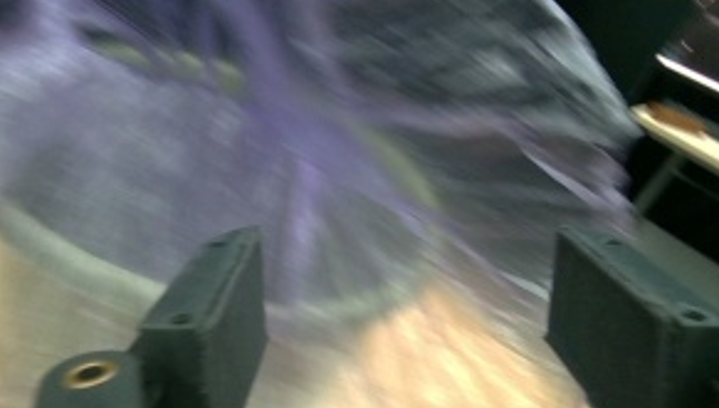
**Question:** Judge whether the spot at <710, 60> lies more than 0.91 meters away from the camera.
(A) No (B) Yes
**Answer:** B

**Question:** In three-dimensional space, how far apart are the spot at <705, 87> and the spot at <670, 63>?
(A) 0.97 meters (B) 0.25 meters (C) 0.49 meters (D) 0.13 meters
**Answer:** D

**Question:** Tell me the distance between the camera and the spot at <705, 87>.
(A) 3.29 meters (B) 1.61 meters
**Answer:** B

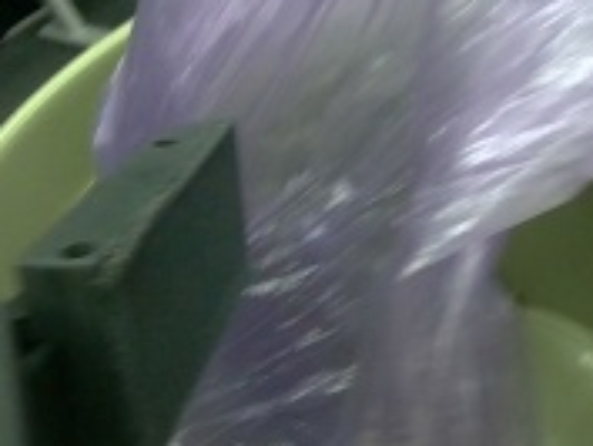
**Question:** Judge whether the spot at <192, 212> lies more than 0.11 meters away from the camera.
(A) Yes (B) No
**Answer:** B

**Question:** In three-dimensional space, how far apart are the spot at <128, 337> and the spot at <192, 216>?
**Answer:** 0.02 meters

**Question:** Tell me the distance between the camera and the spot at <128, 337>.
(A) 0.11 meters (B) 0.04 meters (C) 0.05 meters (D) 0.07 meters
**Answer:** D

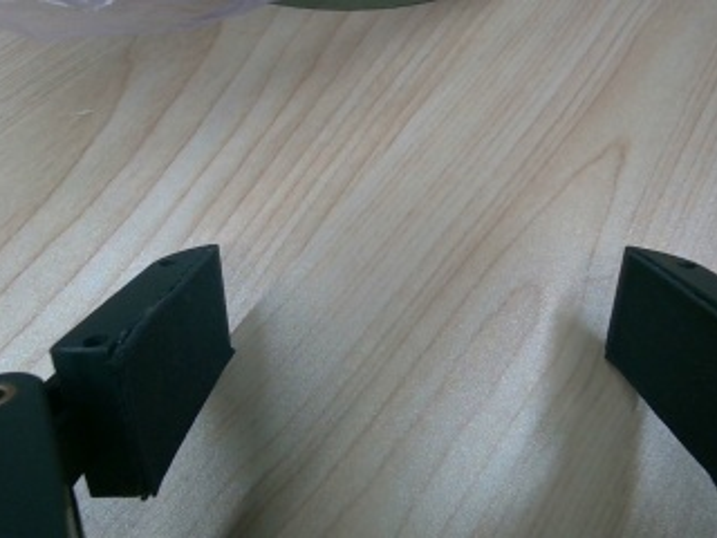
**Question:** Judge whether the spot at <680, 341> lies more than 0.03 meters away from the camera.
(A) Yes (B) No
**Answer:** A

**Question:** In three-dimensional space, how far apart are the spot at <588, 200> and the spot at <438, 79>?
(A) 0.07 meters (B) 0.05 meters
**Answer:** B

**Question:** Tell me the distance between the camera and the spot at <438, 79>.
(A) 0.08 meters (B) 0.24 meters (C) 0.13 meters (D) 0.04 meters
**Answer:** C

